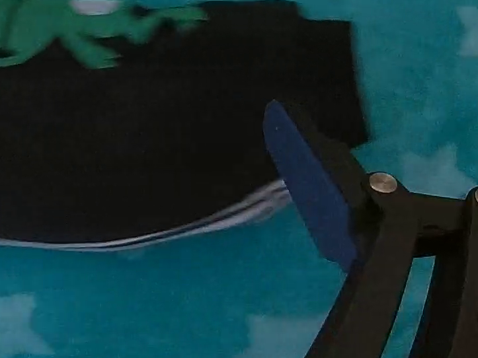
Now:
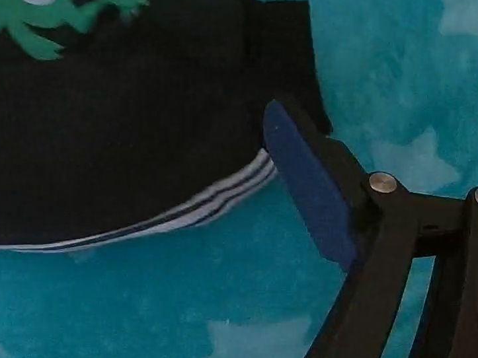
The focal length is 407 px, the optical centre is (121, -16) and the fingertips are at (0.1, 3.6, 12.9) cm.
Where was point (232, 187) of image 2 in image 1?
[282, 189]
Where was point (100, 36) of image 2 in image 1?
[158, 48]
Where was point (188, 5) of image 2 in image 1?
[240, 21]
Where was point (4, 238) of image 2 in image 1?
[52, 237]
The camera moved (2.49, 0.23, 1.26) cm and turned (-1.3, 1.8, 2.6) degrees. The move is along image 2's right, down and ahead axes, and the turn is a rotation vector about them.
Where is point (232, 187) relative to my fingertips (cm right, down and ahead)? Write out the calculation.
Match in image 1: (282, 189)
Lens distortion: too large to triangulate
Depth ~ 13.8 cm
Right of the camera ~ 4.3 cm
Down from the camera ~ 7.8 cm
From the fingertips = (right, down, depth) - fingertips = (4.3, 7.8, 13.8) - (0.1, 3.6, 12.9) = (4.2, 4.2, 0.9) cm
Would closing now pinch that exact spot? no
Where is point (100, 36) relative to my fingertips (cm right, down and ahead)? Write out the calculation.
Match in image 1: (158, 48)
Lens distortion: small
With the camera's turn undone = (158, 48) rotated by (1.3, -1.8, -2.6) degrees = (148, 37)
Disparity in x = 148 - 100 = 48 px
Pixels from centre = 148 - 121 = 27 px
Depth = (focal length * move right - pixels from centre * move ahead) / disparity = (407 * 2.49 - 27 * 1.26) / 48 = (1013.43 - 34.02) / 48 = 979.41 / 48 = 20.4 cm
Right of the camera = (x - centre x) * depth / focal length = (100 - 121) * 20.4 / 407 = -1.1 cm
Down from the camera = (y - centre y) * depth / focal length = (36 - (-16)) * 20.4 / 407 = 2.6 cm
From the fingertips = (right, down, depth) - fingertips = (-1.1, 2.6, 20.4) - (0.1, 3.6, 12.9) = (-1.2, -1.0, 7.5) cm
Would closing now pinch that exact spot? no
